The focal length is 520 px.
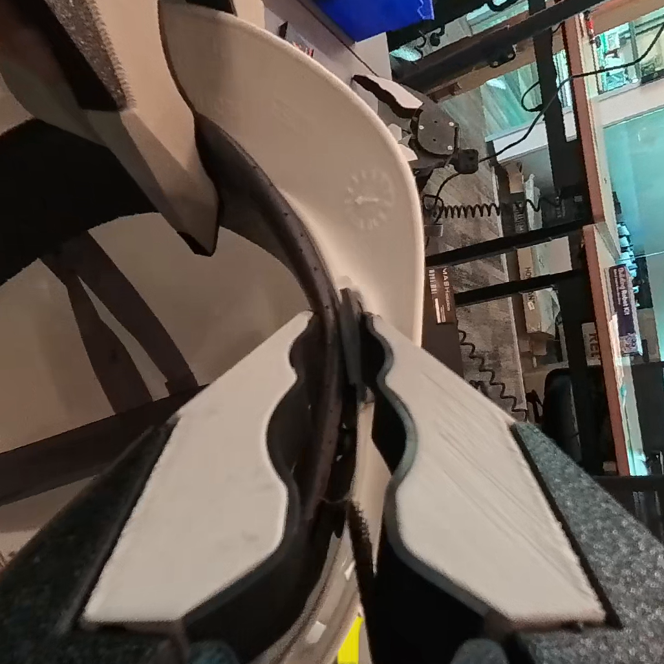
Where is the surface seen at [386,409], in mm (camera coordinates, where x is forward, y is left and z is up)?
(100, -11, -16)

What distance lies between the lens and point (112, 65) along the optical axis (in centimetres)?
13.2

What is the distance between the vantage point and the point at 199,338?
0.729 ft

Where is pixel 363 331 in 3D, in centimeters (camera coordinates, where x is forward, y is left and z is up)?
(13.2, -0.8, -0.1)

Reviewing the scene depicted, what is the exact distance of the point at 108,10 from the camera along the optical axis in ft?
0.423

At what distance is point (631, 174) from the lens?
11.671 ft

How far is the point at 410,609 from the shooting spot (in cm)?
6.9

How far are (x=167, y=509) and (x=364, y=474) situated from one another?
0.077 meters

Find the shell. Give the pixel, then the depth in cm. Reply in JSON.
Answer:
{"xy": [227, 304], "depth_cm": 21.6}

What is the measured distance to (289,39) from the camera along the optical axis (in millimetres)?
552

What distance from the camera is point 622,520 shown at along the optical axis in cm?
7.2

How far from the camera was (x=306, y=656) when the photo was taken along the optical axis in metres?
0.141
